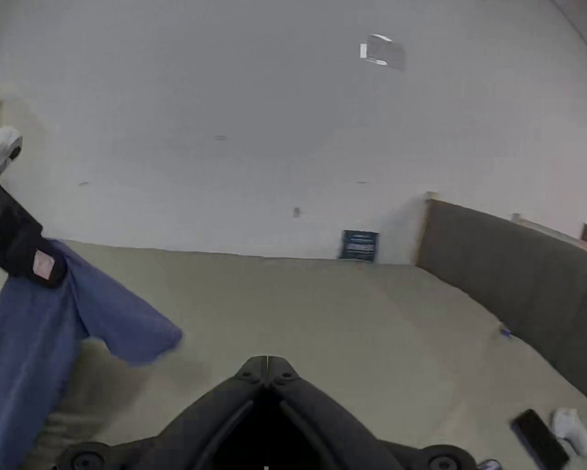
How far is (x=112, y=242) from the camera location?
0.980 metres

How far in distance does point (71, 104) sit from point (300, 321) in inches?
52.08

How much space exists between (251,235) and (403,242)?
0.726 metres

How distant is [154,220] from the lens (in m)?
0.993

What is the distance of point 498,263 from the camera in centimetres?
64.2

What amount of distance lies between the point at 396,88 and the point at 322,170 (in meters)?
0.533

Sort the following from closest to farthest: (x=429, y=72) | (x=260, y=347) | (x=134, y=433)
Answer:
(x=134, y=433) < (x=260, y=347) < (x=429, y=72)

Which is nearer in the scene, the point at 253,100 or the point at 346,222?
the point at 253,100

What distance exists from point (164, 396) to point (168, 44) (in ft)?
3.997

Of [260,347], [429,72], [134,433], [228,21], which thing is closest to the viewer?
[134,433]

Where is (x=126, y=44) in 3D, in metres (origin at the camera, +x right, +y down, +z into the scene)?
(-0.708, -0.857, 0.773)

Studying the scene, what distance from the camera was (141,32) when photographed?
77.2 centimetres

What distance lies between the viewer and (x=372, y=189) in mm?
1109

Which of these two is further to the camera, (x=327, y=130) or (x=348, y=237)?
(x=348, y=237)

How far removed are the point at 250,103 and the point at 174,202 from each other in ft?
1.674

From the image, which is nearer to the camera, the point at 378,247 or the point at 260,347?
the point at 260,347

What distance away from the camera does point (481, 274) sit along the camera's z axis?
705 millimetres

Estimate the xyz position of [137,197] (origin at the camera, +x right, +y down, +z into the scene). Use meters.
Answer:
(-0.656, -0.166, 0.959)

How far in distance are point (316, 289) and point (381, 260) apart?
0.551 meters

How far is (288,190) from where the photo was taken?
1056mm

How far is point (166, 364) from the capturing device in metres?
0.391

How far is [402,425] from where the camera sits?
0.316 meters

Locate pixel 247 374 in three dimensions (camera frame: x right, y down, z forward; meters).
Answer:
(-0.017, 0.053, 0.089)
